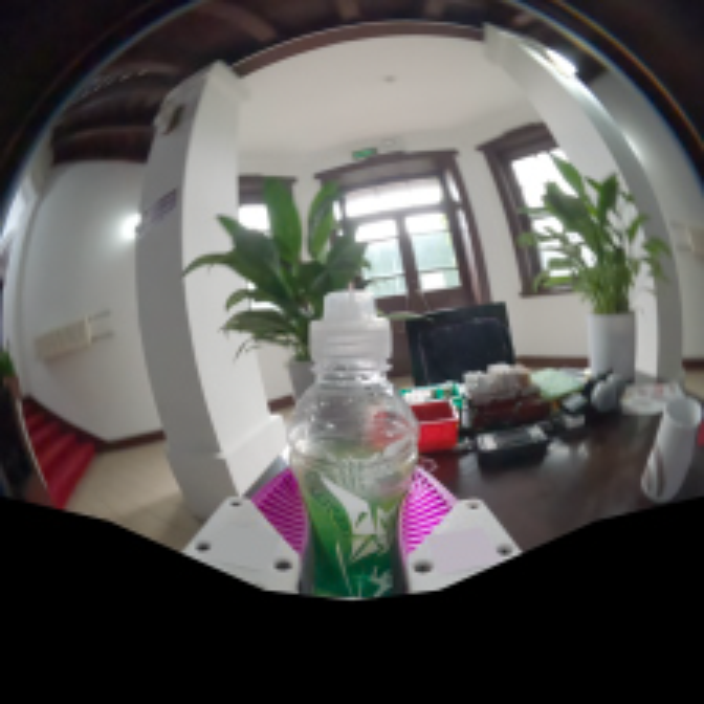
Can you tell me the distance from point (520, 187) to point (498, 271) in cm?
121.9

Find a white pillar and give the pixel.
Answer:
[183, 268]

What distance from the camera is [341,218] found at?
3.609m

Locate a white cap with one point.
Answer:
(353, 322)

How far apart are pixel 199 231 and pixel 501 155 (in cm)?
361.2

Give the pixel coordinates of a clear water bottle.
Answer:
(353, 441)

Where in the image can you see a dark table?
(583,473)

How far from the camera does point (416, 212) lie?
11.003ft

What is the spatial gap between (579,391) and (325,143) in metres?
4.033

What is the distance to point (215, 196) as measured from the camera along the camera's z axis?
122.4 centimetres

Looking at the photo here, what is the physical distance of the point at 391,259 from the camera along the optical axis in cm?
360.6

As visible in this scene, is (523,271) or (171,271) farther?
(523,271)

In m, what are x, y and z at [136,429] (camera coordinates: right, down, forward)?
(-2.598, 0.940, 2.389)

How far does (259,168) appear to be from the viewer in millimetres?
3111

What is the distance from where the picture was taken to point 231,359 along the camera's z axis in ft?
4.387

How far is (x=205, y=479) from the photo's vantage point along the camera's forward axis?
1178mm

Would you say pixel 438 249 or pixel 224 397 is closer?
pixel 224 397

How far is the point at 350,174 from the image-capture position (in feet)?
10.364

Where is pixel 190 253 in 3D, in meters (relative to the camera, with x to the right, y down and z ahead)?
(-0.780, -0.465, 1.080)

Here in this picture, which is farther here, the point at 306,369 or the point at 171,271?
the point at 171,271

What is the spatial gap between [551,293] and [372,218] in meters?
2.570
